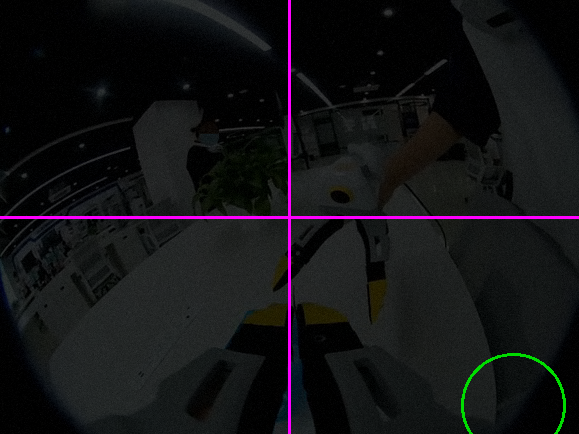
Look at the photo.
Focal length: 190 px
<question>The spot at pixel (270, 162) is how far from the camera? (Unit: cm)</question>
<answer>65.5 centimeters.</answer>
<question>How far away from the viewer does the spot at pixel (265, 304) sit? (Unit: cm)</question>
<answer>37.0 centimeters.</answer>
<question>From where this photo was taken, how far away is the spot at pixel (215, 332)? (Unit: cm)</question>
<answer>30.9 centimeters.</answer>
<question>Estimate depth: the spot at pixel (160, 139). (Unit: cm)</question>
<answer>240.9 centimeters.</answer>
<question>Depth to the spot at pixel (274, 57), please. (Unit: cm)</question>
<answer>257.8 centimeters.</answer>
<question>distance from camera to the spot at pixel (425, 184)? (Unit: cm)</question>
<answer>317.0 centimeters.</answer>
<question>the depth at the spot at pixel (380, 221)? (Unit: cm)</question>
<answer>21.9 centimeters.</answer>
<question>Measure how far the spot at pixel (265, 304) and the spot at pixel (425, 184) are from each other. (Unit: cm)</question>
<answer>401.6 centimeters.</answer>
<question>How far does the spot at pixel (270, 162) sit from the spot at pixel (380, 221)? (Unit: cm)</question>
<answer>51.6 centimeters.</answer>
